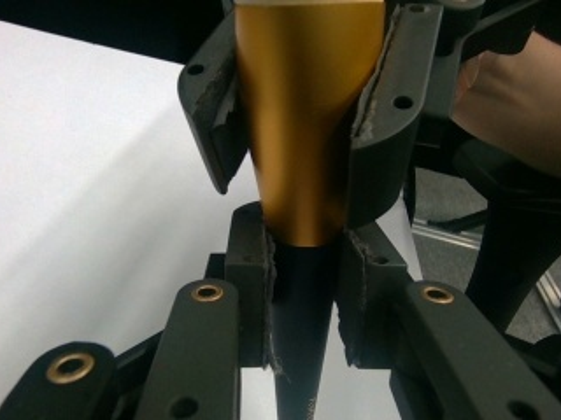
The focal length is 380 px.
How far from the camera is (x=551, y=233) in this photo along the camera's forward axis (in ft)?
1.149

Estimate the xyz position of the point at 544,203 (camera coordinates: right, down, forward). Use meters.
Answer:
(0.202, -0.005, 0.300)

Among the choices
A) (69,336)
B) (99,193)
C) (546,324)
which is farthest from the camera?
(546,324)

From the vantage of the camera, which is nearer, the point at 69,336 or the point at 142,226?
the point at 69,336

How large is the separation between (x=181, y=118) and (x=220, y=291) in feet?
1.044

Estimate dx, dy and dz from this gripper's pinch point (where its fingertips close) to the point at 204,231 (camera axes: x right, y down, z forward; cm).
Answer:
(-5.5, 0.8, 13.3)

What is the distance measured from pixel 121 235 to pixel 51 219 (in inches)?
1.74

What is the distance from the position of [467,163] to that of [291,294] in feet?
0.966

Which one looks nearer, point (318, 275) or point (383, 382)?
point (318, 275)

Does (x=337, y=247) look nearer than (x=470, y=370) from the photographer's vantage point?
No

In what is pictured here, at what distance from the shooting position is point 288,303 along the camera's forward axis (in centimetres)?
9.6

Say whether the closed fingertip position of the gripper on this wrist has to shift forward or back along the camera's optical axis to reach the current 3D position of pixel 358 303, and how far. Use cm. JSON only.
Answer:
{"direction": "back", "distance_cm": 3.4}

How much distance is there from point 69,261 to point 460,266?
4.134 feet

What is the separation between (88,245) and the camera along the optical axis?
0.707 ft

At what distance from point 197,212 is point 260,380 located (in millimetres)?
123

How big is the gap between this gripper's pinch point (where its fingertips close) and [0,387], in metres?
0.142

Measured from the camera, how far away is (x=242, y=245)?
83 millimetres

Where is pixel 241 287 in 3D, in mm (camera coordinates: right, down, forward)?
(-8, 16, 77)

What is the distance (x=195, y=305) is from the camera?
67 millimetres

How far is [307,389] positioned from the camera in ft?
0.375

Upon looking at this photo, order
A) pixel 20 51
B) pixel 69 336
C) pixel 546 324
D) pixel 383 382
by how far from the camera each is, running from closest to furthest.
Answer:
pixel 69 336 < pixel 383 382 < pixel 20 51 < pixel 546 324

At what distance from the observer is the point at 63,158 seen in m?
0.274

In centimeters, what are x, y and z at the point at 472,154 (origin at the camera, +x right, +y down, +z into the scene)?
(16.6, -4.8, 33.6)

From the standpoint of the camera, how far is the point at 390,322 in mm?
77

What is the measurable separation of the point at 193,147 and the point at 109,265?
143mm

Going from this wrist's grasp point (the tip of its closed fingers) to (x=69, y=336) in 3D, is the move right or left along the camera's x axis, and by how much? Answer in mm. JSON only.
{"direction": "left", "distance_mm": 104}

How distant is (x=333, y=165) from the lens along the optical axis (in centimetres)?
7.7
